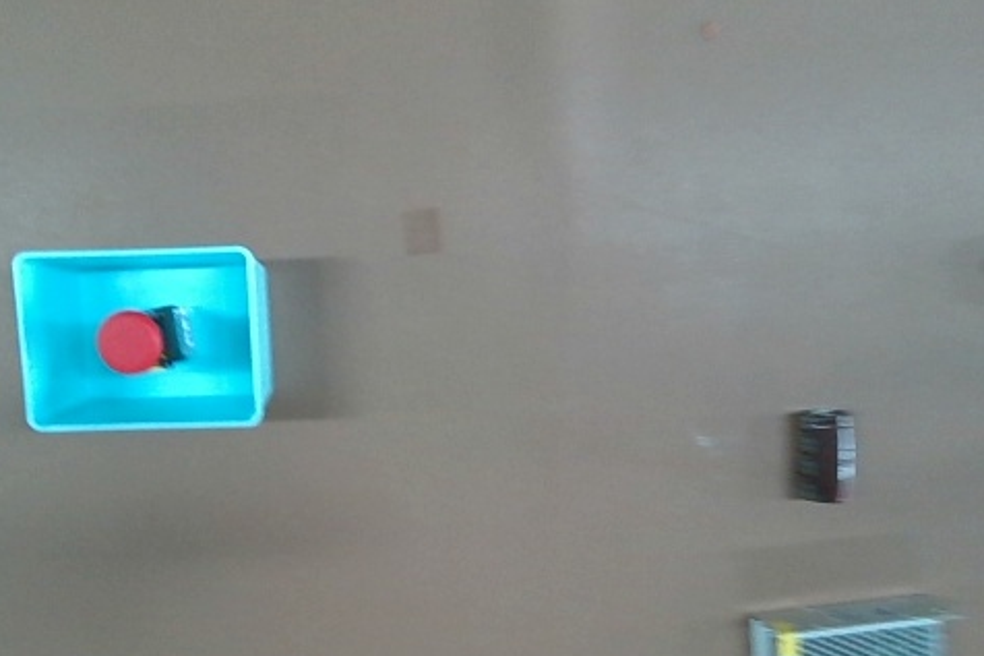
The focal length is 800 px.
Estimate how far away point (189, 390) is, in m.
0.56
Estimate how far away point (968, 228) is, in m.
0.55
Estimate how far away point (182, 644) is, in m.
0.58
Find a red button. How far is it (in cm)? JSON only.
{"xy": [131, 344], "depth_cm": 47.7}
